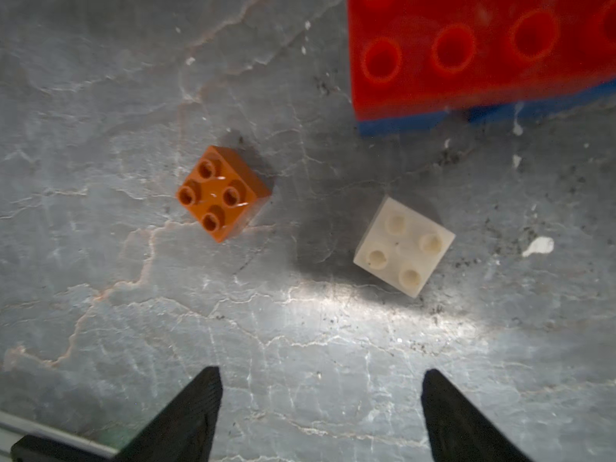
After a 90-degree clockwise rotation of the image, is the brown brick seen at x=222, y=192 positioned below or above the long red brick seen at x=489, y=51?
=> above
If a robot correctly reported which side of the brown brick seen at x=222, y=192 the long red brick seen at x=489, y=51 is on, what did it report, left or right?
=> right
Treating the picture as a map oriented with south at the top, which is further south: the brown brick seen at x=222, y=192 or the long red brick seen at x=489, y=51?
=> the long red brick
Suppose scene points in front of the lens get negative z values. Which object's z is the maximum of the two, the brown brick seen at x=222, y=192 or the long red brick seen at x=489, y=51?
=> the long red brick
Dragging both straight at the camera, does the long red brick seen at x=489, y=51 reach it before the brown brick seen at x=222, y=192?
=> yes
